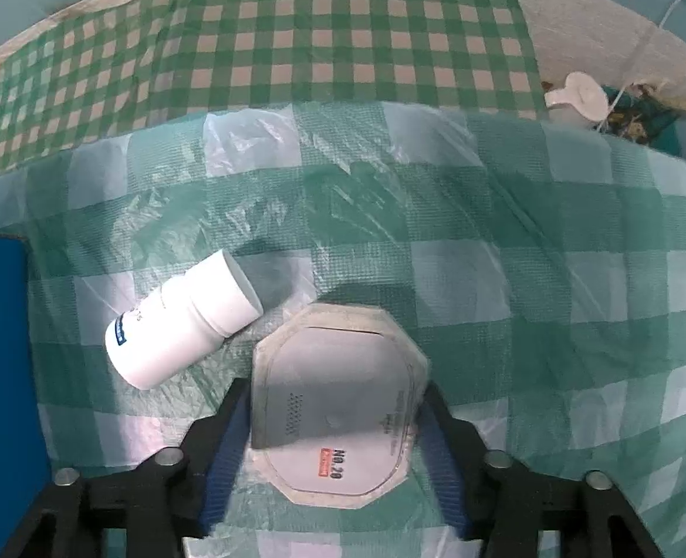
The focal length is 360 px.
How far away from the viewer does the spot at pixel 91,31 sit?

45.3cm

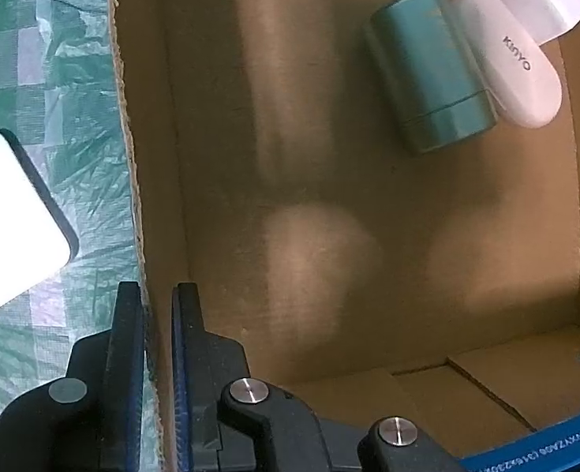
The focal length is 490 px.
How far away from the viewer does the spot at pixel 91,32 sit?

19.7cm

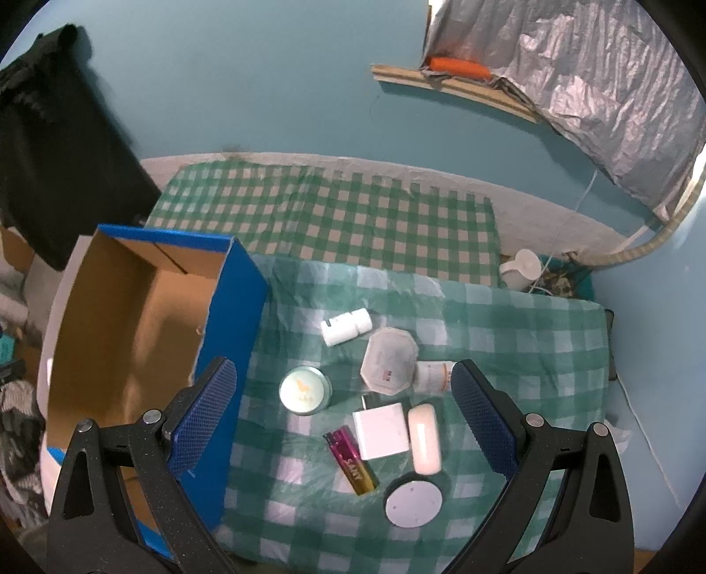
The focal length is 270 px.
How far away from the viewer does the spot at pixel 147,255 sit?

28.7cm

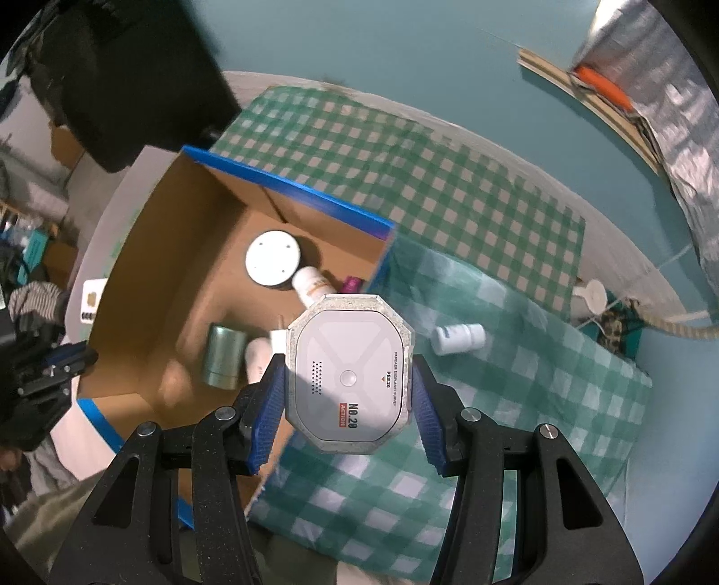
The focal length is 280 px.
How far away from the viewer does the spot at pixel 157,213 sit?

22.3cm

